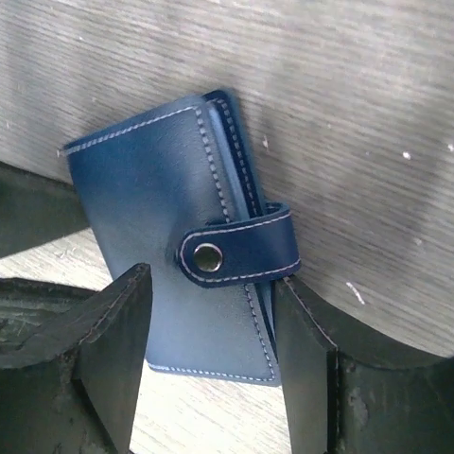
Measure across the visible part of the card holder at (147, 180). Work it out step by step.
True size: about 11.0 cm
Edge pixels: (145, 111), (259, 384)
Size in the image = sqrt((259 - 145)^2 + (384 - 111)^2) = 296 px
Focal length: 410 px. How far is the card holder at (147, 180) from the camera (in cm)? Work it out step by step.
Distance = focal length * true size / size in the image = 410 * 11.0 / 296 = 15.2 cm
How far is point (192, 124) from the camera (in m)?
0.13
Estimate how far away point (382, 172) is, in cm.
12.6
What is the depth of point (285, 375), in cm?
11.4
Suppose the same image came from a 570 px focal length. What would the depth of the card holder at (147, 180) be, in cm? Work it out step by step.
Distance = focal length * true size / size in the image = 570 * 11.0 / 296 = 21.2 cm
